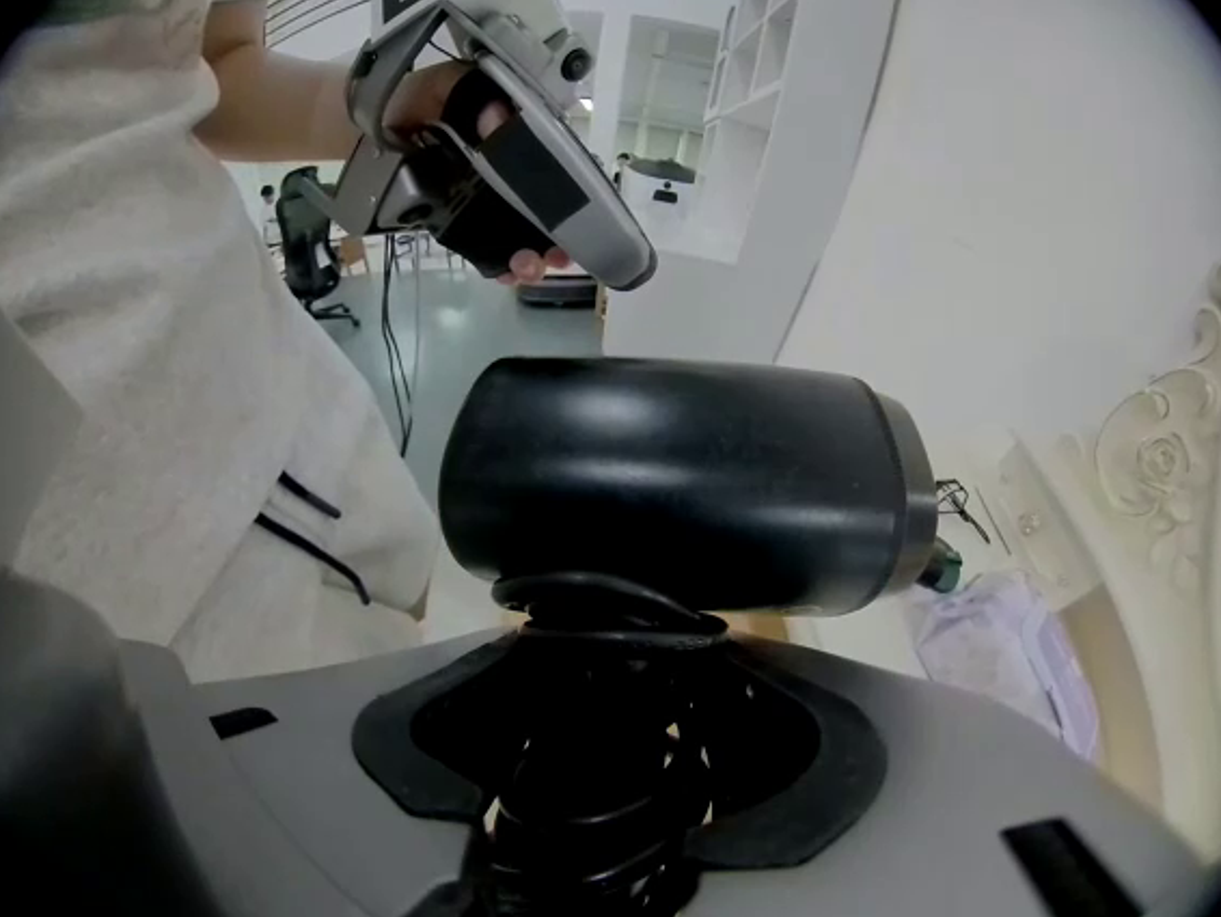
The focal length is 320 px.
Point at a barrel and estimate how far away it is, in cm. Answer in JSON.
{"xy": [674, 484], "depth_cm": 7.6}
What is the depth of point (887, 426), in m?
0.074
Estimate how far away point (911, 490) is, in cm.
6.8
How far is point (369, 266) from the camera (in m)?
2.625
